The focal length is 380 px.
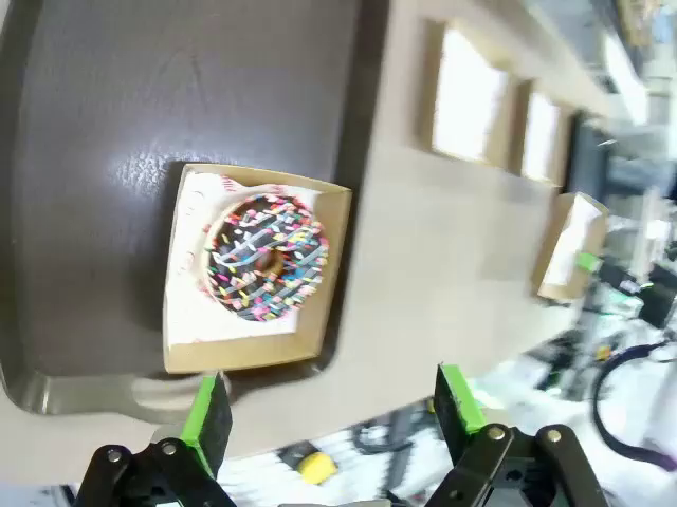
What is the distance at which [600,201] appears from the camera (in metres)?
0.76

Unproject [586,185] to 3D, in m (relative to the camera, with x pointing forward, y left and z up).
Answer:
(0.678, -0.524, 0.154)

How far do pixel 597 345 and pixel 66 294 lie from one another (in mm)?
2545

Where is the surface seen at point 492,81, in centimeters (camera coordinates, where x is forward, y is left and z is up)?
(42.3, -19.6, 22.4)

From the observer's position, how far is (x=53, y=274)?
0.695 ft

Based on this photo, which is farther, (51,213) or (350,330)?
(350,330)

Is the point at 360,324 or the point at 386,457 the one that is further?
the point at 386,457

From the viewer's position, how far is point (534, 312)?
26.62 inches

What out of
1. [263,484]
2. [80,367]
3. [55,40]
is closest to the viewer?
[55,40]

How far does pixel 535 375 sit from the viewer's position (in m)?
2.15

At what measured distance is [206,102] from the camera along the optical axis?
24.6 centimetres

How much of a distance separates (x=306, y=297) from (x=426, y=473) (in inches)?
34.86

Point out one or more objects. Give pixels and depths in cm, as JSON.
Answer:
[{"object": "paper-lined box", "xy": [318, 329], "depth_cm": 32.2}, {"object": "sprinkled chocolate donut", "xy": [263, 257], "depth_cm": 26.2}]

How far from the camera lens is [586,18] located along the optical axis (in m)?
2.14

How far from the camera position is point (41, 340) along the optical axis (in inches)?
8.42

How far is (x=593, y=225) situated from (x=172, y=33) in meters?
0.56

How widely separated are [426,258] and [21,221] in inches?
15.50

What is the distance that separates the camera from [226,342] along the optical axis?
0.29 m
